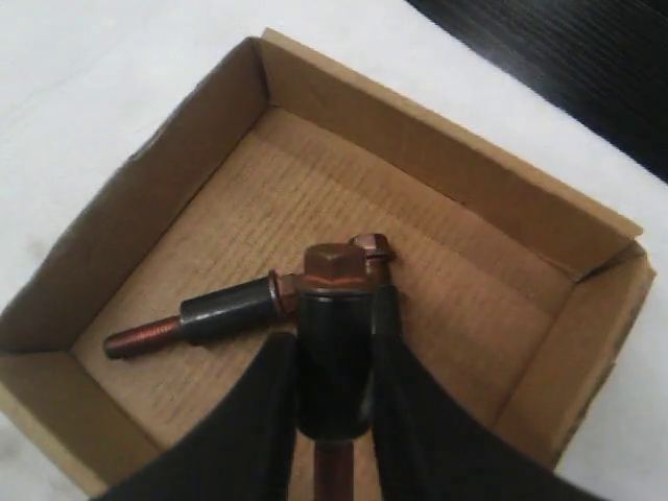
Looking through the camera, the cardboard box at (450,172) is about 19.4 cm away.
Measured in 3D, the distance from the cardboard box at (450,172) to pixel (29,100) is 20.0 cm.
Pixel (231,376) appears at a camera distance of 19.5 cm.
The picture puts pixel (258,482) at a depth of 6.3 cm.
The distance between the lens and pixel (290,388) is 9.8 cm.
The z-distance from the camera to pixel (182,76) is 24.5 cm.
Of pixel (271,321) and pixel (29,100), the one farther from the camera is pixel (29,100).
